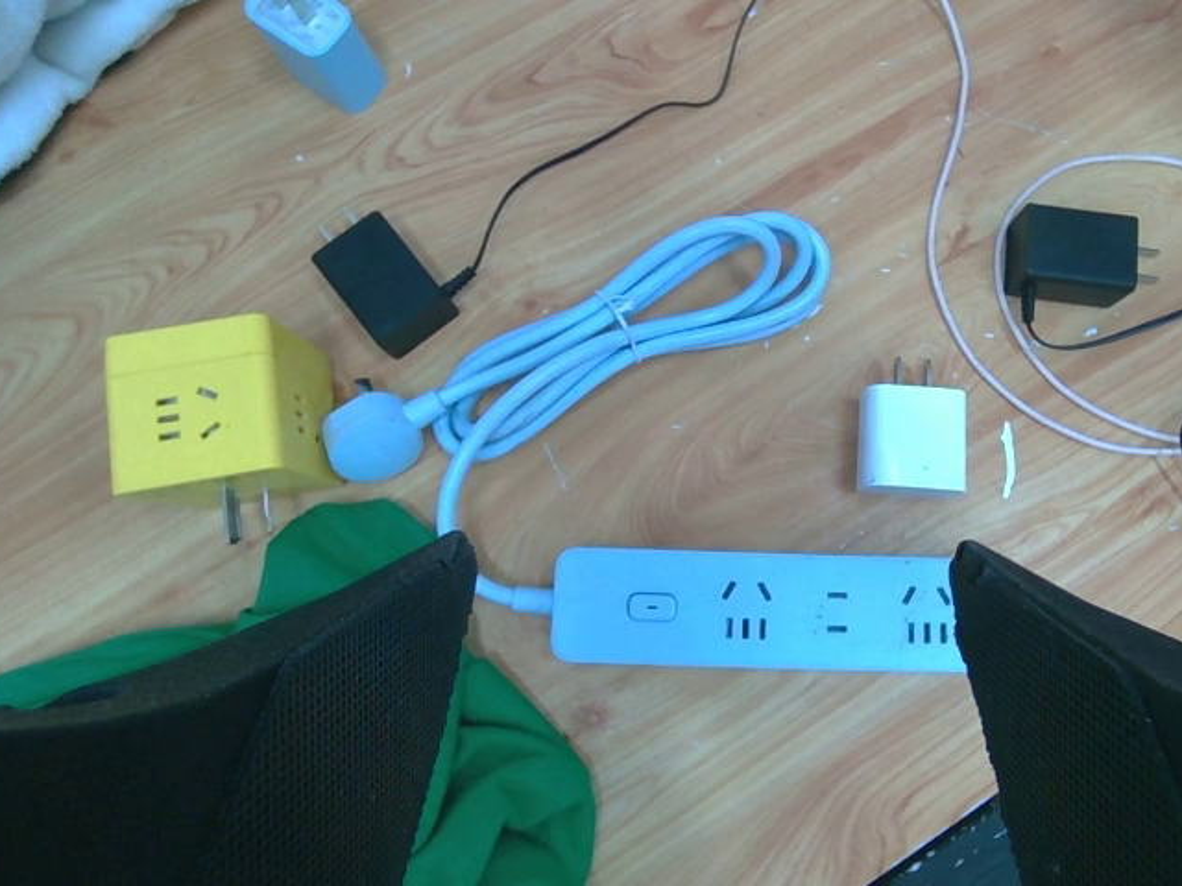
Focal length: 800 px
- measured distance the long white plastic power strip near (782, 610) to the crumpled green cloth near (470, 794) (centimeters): 13
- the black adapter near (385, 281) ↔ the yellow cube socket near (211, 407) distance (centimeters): 8
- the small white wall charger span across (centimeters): 4
